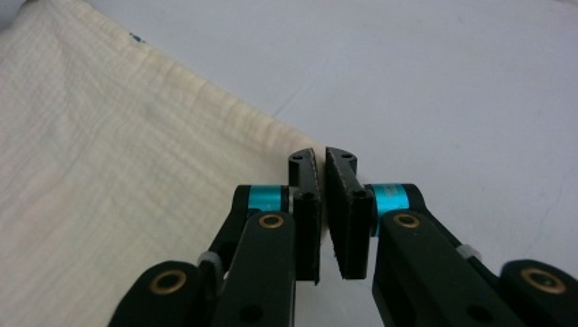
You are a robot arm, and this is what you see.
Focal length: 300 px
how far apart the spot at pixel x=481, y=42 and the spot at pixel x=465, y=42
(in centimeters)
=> Just about 0.9 centimeters.
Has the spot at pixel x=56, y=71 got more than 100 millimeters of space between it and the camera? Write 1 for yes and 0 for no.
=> 1
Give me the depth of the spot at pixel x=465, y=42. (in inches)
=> Estimated at 6.8 inches.
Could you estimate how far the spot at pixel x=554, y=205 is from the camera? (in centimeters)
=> It's 12.6 centimeters away.
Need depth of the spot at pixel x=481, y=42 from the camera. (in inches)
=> Estimated at 6.8 inches.
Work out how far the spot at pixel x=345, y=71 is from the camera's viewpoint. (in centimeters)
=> I'd estimate 17.8 centimeters.
